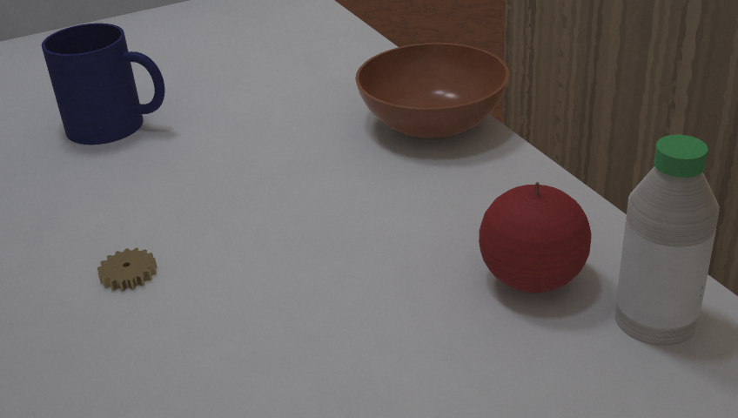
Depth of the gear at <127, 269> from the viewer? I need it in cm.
69.7 centimeters

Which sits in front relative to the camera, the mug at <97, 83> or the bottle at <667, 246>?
The bottle

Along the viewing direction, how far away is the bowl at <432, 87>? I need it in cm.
91.7 centimeters

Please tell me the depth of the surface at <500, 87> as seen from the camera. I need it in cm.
82.3 centimeters

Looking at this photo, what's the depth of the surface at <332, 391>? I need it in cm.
58.8 centimeters

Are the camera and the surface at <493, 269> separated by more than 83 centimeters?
No

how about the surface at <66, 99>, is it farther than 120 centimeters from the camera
No

